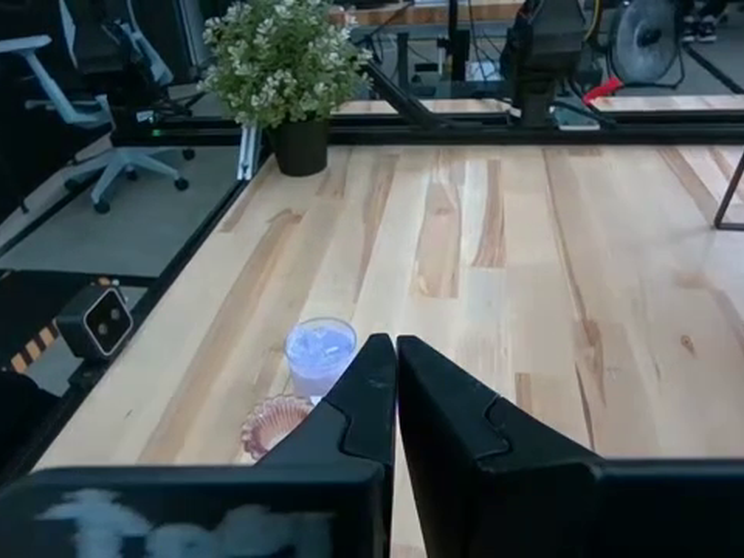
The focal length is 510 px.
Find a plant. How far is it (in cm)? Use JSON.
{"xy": [284, 76], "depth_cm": 53.4}
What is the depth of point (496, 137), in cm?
68.5
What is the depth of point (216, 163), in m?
2.772
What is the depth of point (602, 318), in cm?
40.9
